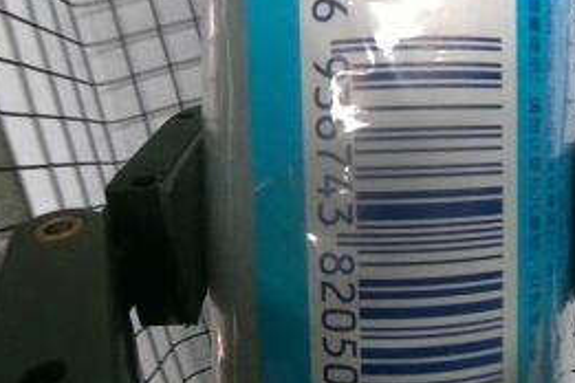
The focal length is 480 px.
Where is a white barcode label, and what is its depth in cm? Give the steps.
Location: (408, 20)
Endpoints: (307, 199), (517, 195)
Span in the image = √((517 - 307)² + (199 - 195)²) = 210 px
Actual span ≈ 3.1 cm
Distance = focal length · actual span / span in the image = 480 · 3.1 / 210 = 7.1 cm
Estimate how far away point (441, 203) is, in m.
0.07
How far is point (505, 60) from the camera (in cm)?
6.8
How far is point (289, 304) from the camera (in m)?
0.07
